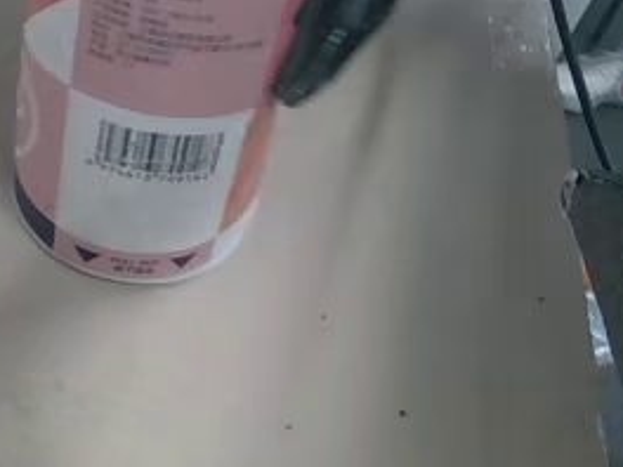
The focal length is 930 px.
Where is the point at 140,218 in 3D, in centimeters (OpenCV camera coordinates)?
(-3.8, -0.4, 20.2)

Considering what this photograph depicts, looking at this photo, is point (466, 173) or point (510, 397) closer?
point (510, 397)

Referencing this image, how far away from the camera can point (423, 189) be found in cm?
28.0

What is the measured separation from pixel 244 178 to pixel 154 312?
0.039m

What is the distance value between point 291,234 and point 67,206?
6.8 centimetres

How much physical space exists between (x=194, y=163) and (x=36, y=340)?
2.09 inches

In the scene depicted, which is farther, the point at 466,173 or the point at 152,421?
the point at 466,173

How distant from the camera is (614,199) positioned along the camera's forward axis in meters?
0.095

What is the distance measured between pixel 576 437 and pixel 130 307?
4.26 inches

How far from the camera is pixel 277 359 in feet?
0.716

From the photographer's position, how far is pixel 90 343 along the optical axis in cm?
20.5

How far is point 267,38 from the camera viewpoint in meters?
0.179

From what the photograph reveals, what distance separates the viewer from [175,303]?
22.1 cm

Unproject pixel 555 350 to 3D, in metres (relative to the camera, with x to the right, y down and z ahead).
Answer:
(0.061, 0.029, 0.248)

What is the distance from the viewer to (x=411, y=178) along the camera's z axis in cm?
28.3

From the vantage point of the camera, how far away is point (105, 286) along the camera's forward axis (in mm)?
218

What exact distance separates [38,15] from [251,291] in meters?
0.087

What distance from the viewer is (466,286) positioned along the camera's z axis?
25.6 cm

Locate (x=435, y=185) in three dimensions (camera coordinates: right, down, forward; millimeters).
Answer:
(36, -15, 284)
